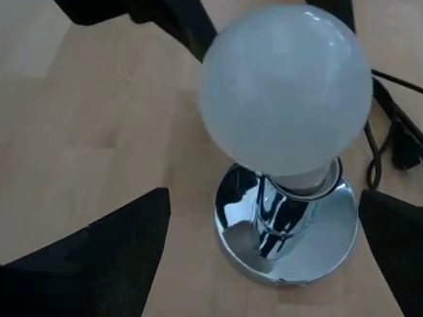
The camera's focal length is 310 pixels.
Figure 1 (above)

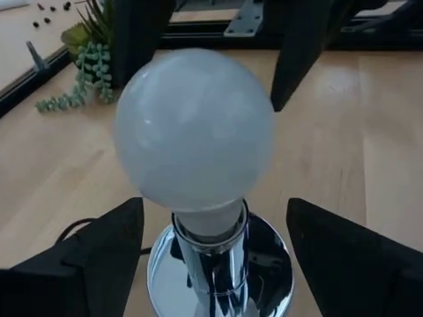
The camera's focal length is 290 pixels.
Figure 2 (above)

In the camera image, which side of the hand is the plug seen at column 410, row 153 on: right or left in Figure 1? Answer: right
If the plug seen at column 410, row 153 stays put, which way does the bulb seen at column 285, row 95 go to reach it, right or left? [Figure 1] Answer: right
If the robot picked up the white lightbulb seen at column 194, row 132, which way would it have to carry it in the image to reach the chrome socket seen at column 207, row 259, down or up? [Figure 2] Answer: down
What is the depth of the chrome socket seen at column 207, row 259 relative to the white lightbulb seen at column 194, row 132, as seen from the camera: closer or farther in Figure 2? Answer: farther
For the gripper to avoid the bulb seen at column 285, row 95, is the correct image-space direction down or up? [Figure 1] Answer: down
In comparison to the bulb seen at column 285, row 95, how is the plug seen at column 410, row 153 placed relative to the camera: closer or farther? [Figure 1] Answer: farther
